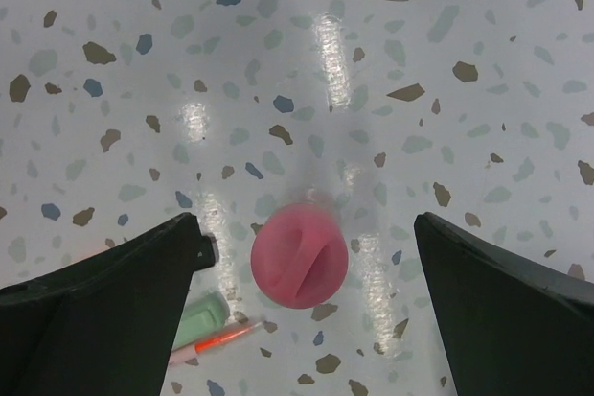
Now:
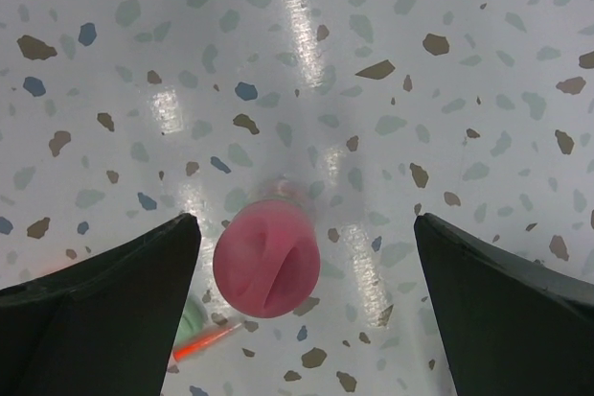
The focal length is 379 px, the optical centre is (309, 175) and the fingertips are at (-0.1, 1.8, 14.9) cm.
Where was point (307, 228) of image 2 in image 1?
[337, 230]
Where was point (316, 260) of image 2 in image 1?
[344, 261]
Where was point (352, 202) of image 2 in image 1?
[375, 216]
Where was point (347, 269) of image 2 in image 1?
[366, 280]
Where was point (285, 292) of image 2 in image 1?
[314, 288]
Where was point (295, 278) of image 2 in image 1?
[324, 276]
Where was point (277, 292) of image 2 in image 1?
[307, 286]
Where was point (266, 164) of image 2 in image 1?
[297, 173]
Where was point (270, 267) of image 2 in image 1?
[304, 261]
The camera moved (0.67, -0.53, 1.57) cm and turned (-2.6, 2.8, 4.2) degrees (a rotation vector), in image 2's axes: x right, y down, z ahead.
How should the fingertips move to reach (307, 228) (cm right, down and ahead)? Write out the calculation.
In image 1: (337, 230)
Lens distortion: small
Without the rotation = (337, 230) rotated by (2.6, -2.8, -4.2) degrees = (322, 211)
Shift in y = 211 - 228 = -17 px
Pixels from centre = 211 - 175 = 36 px
Depth = (focal length * move down - pixels from centre * move ahead) / shift = (379 * (-0.53) - 36 * 1.57) / (-17) = (-200.87 - 56.52) / (-17) = -257.39 / (-17) = 15.1 cm
Right of the camera = (x - centre x) * depth / focal length = (307 - 309) * 15.1 / 379 = -0.1 cm
Down from the camera = (y - centre y) * depth / focal length = (228 - 175) * 15.1 / 379 = 2.1 cm
From the fingertips = (right, down, depth) - fingertips = (-0.1, 2.1, 15.1) - (-0.1, 1.8, 14.9) = (0.0, 0.3, 0.2) cm
Between the fingers? yes
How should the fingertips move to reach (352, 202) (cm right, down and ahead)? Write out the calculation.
In image 1: (375, 216)
Lens distortion: small
Without the rotation = (375, 216) rotated by (2.6, -2.8, -4.2) degrees = (358, 194)
Shift in y = 194 - 202 = -8 px, too small to triangulate
Estimated depth ~ 26.7 cm
Right of the camera = (x - centre x) * depth / focal length = (352 - 309) * 26.7 / 379 = 3.0 cm
Down from the camera = (y - centre y) * depth / focal length = (202 - 175) * 26.7 / 379 = 1.9 cm
From the fingertips = (right, down, depth) - fingertips = (3.0, 1.9, 26.7) - (-0.1, 1.8, 14.9) = (3.1, 0.1, 11.8) cm
Between the fingers? no
